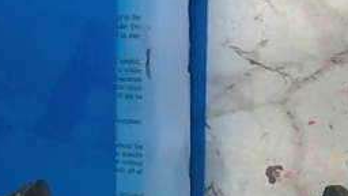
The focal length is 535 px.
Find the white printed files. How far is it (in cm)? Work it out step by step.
Pixel: (155, 71)
Opposite edges: (117, 75), (189, 76)
Size in pixels = √((189 - 117)² + (76 - 75)²) = 72 px
True size ≈ 3.7 cm
Depth = focal length × true size / size in pixels = 535 × 3.7 / 72 = 27.5 cm
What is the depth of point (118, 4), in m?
0.261
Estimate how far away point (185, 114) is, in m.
0.263
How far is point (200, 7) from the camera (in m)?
0.252
